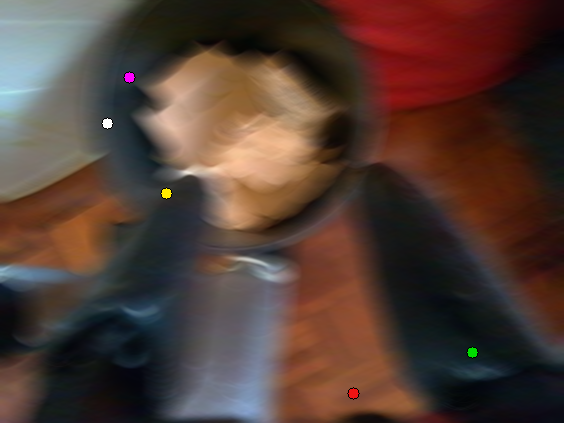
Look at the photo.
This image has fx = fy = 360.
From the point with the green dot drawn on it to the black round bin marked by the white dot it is 41.8 cm.
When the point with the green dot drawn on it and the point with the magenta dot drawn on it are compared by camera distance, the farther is the point with the magenta dot drawn on it.
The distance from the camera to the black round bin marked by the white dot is 39.1 cm.
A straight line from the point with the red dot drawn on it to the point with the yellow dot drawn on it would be 67.9 cm long.
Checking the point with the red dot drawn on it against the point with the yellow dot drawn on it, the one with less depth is the point with the yellow dot drawn on it.
